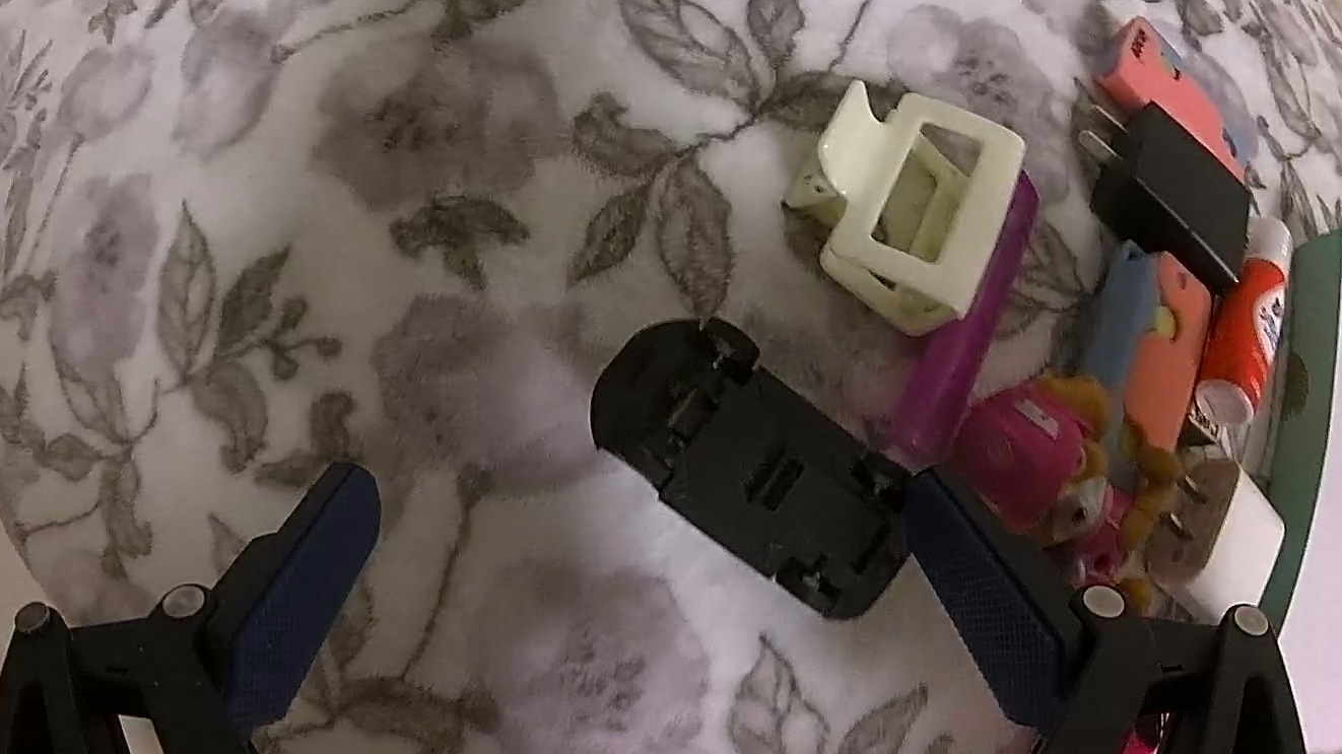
Query: Can I get the width of the black toy car? Tell me briefly.
Result: In reality, the black toy car is 34 millimetres wide.
Query: Which is nearer to us in this shot, the cream hair clip or the black toy car? Answer in a sentence.
Result: Between the cream hair clip and the black toy car, the lens is nearest to the black toy car.
Query: Please report the distance between the lens and the purple tube. Answer in a sentence.
Result: Judging by eye, the purple tube is 136 millimetres from the camera.
